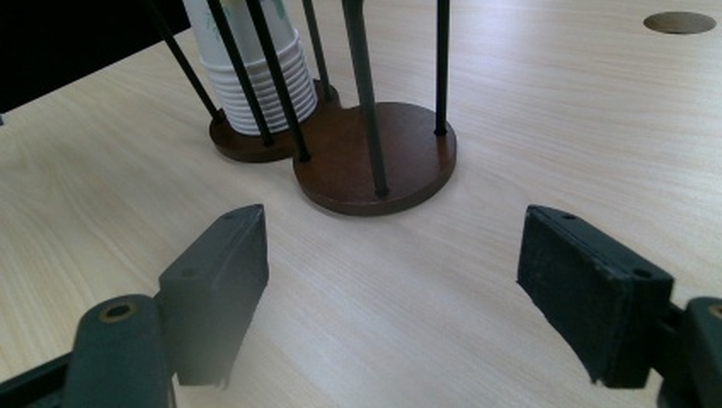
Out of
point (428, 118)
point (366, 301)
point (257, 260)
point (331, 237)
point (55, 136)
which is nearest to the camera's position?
point (257, 260)

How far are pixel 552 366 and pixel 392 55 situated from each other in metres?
0.30

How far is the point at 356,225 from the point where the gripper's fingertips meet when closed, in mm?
101

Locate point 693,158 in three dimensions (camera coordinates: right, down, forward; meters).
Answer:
(0.186, -0.025, 0.205)

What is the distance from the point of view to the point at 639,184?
0.20m

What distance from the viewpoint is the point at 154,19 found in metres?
0.24

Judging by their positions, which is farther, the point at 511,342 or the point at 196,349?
the point at 511,342

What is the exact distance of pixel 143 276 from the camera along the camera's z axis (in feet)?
0.69

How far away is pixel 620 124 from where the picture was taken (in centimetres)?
23.5

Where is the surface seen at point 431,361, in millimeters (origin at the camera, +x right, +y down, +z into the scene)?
(29, 65, 152)

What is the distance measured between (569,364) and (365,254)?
4.00 inches

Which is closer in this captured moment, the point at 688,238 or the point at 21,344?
the point at 688,238

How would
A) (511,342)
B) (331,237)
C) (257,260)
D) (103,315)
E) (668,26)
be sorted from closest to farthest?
(103,315)
(257,260)
(511,342)
(331,237)
(668,26)

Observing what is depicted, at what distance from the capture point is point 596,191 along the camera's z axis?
201 mm

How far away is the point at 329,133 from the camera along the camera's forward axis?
0.863 ft

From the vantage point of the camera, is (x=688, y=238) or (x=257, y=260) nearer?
(x=257, y=260)

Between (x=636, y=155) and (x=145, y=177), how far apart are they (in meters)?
0.33

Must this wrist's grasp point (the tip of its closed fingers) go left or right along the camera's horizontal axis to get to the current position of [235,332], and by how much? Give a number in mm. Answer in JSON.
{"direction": "left", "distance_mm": 35}

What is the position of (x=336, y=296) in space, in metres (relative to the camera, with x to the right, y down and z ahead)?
(-0.012, 0.046, 0.181)

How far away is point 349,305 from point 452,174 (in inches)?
4.10

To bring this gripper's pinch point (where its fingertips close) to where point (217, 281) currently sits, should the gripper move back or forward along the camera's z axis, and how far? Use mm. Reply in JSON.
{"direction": "back", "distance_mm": 44}

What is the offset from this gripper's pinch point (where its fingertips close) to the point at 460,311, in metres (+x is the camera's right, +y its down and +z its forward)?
(0.036, 0.042, 0.052)

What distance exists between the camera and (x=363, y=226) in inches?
8.26

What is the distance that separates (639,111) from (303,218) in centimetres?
22.9

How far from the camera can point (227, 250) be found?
75 mm

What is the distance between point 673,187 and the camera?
0.636ft

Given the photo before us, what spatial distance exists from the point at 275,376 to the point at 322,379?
0.070ft
